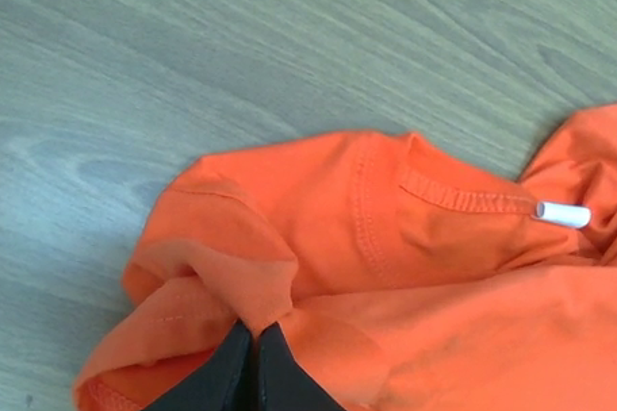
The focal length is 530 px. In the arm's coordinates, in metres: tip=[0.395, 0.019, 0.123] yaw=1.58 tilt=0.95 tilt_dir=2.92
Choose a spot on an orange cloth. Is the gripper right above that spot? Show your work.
Orange cloth: pixel (439, 306)
Going straight down, the gripper lands at: (196, 305)
Offset right in the image ≈ 0.116 m
Offset up in the image ≈ -0.002 m
Image right, in the arm's axes = (cos(yaw), sin(yaw)) = (cos(1.58), sin(1.58)) = (-0.009, 1.000)
Image up, in the arm's axes = (-sin(yaw), cos(yaw)) = (-1.000, -0.009)
Move = offset right * image right + offset up * image up = 0.116 * (-0.009, 1.000) + (-0.002) * (-1.000, -0.009) = (0.001, 0.116) m
Goal = tip + move = (0.395, 0.019) + (0.001, 0.116) = (0.396, 0.135) m
Length of the move = sqrt(0.001^2 + 0.116^2) = 0.116 m
Lined up (within 0.02 m)? 0.116 >= 0.02, so no
